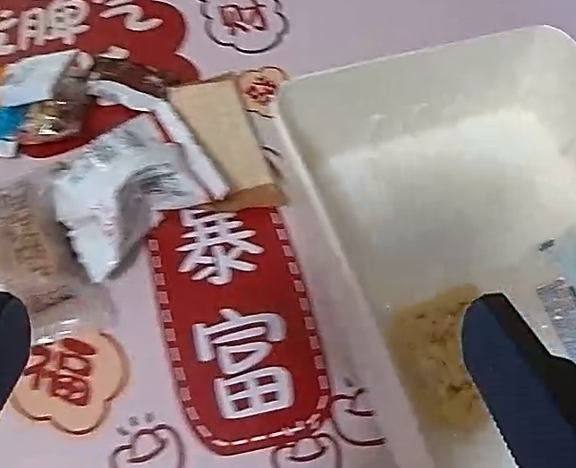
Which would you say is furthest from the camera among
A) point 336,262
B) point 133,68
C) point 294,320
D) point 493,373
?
point 133,68

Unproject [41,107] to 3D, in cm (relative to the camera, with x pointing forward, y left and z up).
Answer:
(39.0, 19.2, 9.4)

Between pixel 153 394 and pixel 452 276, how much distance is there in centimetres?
20.8

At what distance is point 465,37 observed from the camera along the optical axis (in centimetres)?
48.8

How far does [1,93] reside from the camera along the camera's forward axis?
40.0 centimetres

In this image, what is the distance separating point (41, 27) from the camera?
482 mm

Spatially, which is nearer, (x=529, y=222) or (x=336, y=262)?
(x=336, y=262)

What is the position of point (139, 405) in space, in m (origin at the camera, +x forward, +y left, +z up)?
(0.316, 0.087, -0.107)

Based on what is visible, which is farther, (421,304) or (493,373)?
(421,304)

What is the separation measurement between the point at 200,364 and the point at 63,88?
244 millimetres

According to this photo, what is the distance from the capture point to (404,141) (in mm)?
414

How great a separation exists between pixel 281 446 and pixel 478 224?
0.674 ft

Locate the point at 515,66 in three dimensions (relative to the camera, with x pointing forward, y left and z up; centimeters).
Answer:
(39.6, -18.3, 12.6)

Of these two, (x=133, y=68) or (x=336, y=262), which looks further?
(x=133, y=68)

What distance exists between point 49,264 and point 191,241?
99 millimetres

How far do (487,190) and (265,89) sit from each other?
7.80 inches

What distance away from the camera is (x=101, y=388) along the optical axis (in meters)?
0.320

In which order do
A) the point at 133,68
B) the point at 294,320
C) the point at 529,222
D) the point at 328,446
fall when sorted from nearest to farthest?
the point at 328,446 < the point at 294,320 < the point at 529,222 < the point at 133,68

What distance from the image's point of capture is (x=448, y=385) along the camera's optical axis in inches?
11.87

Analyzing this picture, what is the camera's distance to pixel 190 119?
16.16 inches

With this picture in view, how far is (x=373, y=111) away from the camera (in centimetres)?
38.1

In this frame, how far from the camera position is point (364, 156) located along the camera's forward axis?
16.03 inches

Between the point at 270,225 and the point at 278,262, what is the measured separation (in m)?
0.029
